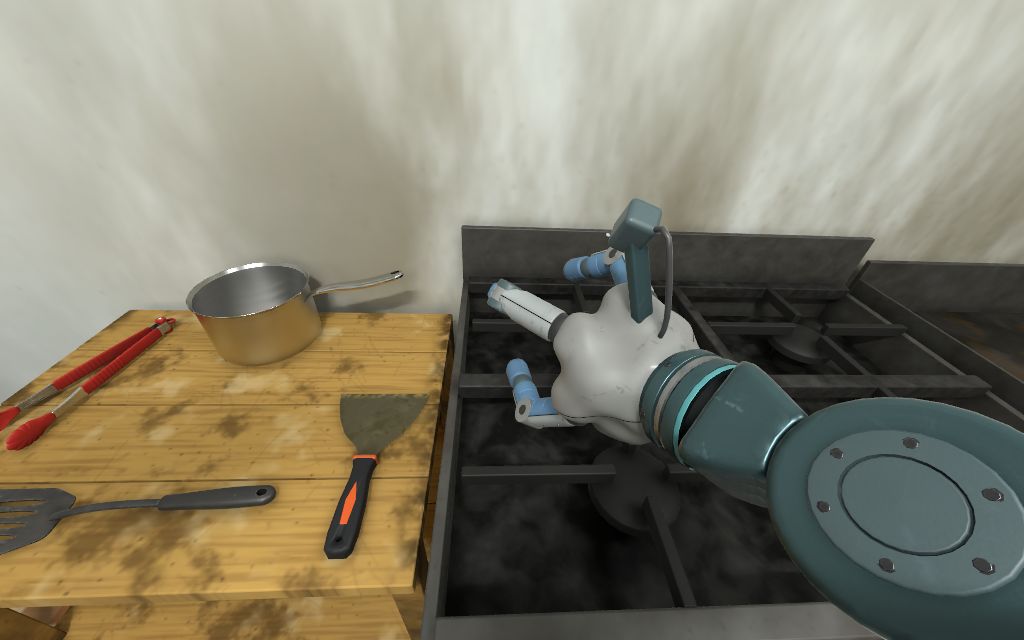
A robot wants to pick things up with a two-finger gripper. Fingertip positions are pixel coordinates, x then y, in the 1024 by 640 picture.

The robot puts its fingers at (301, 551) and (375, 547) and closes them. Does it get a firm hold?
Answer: No

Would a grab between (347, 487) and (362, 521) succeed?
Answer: No

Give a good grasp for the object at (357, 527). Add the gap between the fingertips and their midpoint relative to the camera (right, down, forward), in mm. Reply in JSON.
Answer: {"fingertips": [[333, 504], [376, 503]], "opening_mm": 52, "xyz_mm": [-192, 225, 446]}

